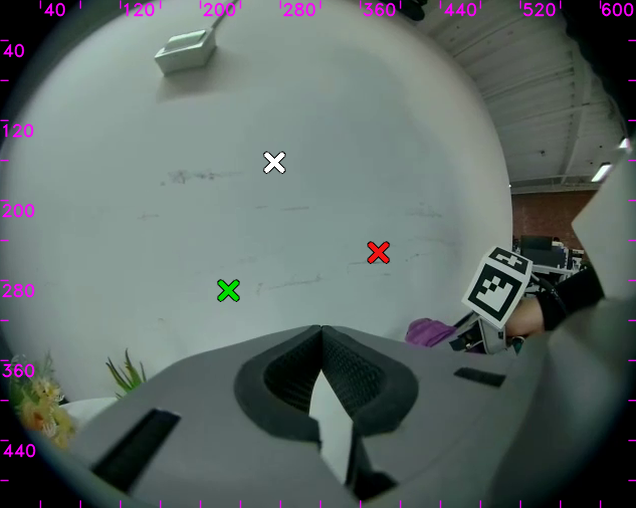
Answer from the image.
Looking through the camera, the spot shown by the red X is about 24.4cm away.
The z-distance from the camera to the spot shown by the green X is 17.9cm.
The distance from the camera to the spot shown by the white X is 17.8cm.
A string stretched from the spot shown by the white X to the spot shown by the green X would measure 17.9cm.
